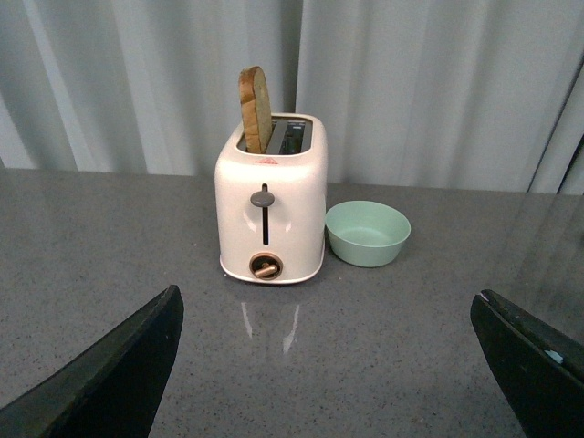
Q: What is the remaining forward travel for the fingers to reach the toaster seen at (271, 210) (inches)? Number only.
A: 10.5
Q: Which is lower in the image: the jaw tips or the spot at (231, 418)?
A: the spot at (231, 418)
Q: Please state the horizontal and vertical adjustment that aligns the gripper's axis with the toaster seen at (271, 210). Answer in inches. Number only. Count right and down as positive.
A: [-1.2, 4.4]
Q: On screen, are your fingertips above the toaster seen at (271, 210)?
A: no
